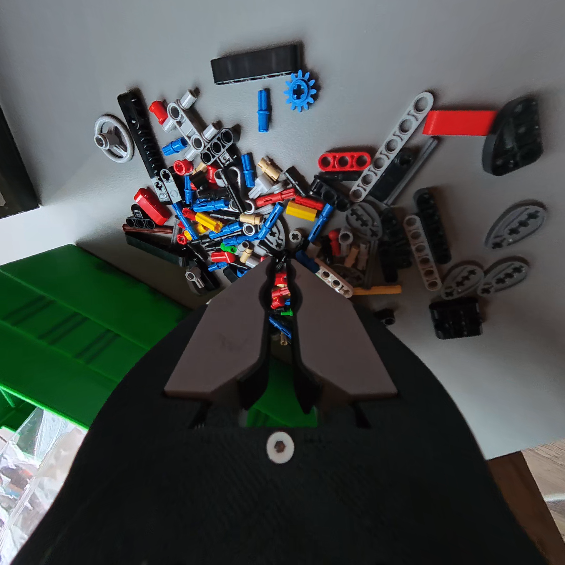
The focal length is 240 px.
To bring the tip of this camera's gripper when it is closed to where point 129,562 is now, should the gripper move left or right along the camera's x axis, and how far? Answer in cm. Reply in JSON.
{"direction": "left", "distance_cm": 2.3}

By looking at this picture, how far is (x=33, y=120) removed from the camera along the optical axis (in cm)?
14.6

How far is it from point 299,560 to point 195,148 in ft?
0.490

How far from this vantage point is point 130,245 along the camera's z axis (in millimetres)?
184

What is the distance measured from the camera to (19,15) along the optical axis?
0.383 ft

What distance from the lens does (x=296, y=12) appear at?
91mm

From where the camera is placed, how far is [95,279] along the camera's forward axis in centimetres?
18.3

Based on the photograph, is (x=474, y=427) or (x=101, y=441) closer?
(x=101, y=441)

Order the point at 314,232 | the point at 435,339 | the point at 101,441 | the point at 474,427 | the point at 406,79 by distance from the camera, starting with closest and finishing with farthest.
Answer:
1. the point at 101,441
2. the point at 406,79
3. the point at 314,232
4. the point at 435,339
5. the point at 474,427

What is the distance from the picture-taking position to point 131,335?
16.3 centimetres

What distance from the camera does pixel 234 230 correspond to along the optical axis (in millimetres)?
141

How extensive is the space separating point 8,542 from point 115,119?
0.307m

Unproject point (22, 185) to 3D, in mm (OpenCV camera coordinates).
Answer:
(-186, -70, 169)

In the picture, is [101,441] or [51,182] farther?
[51,182]

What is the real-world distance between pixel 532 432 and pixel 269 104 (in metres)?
0.283

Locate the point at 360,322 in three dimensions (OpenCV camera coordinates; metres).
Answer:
(0.028, 0.015, 0.087)

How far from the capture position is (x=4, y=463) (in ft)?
0.763

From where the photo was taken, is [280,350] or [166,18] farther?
[280,350]

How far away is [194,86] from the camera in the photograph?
11.4 centimetres

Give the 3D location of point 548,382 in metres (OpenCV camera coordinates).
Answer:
(0.170, 0.064, 0.151)

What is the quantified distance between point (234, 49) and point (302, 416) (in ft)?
0.716

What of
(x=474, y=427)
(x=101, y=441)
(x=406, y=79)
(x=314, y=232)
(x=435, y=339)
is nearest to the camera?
(x=101, y=441)

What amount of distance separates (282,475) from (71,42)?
201mm

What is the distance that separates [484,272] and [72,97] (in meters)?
0.244

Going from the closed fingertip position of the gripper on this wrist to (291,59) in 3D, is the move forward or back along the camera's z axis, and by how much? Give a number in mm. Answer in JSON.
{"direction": "back", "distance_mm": 58}

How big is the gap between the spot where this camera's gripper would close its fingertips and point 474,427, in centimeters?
20.8

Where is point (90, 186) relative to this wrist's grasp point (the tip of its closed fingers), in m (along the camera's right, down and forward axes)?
(-0.131, -0.051, 0.011)
